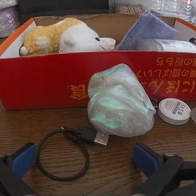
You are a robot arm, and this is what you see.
Prompt: Work out how far the crumpled iridescent bag at (119, 101) is from the camera's viewpoint. A rough figure will do.
Response: Around 15 centimetres

Prompt: How broad is the crumpled iridescent bag at (119, 101)? A rough figure will do.
Response: Around 5 centimetres

Prompt: I need the actual distance from the white bottle at (168, 45) to the white round disc at (174, 111), not the on-screen one. A rough figure will do.
Response: Around 8 centimetres

